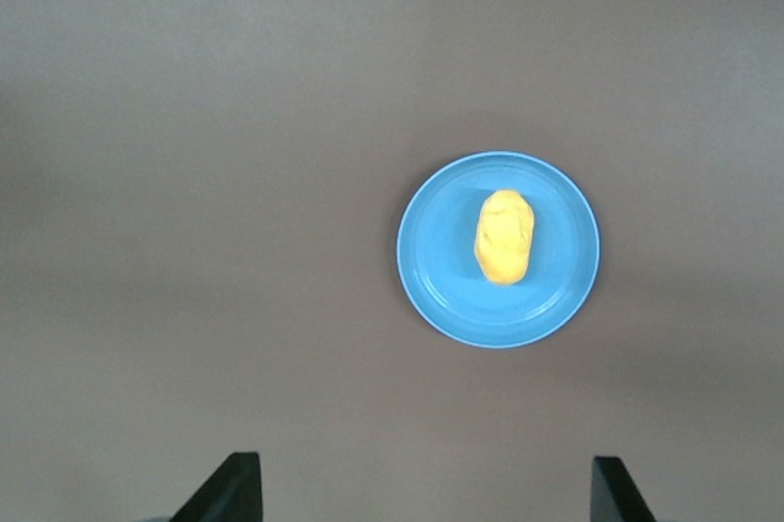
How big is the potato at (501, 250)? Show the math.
True size: about 8.7 cm
Edges: (498, 284), (509, 190)
Apparent size = sqrt((509 - 498)^2 + (284 - 190)^2) = 95 px
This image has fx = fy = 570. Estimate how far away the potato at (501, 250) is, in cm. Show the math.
Distance from the camera = focal length * true size / apparent size = 570 * 8.7 / 95 = 52.2 cm
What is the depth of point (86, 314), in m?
0.597
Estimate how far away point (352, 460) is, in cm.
63.9
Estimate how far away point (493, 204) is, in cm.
51.6
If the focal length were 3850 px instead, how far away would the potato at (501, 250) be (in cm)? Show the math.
Distance from the camera = focal length * true size / apparent size = 3850 * 8.7 / 95 = 352.6 cm
